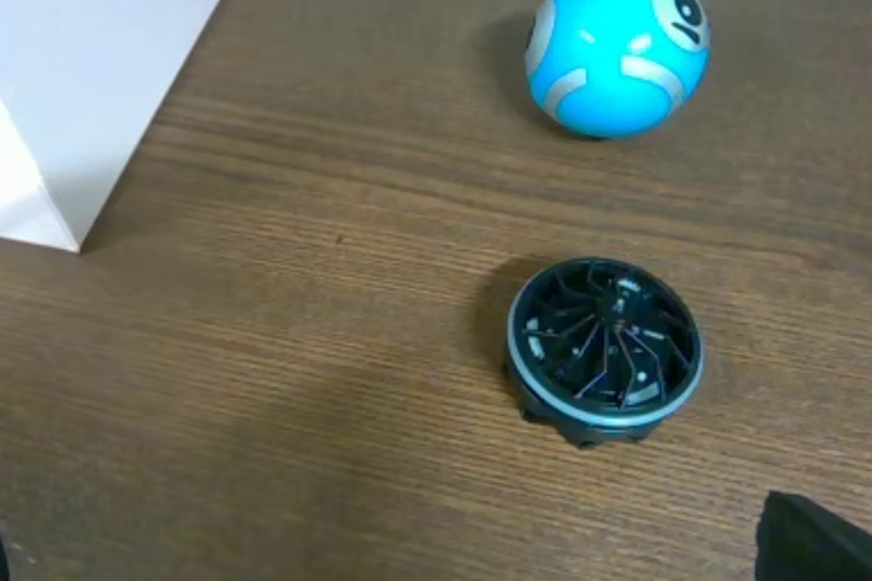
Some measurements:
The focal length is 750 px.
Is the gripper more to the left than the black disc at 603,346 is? Yes.
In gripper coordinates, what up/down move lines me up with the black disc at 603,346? Down by 1.2 in.
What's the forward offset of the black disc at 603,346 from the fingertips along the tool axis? 4.1 in.
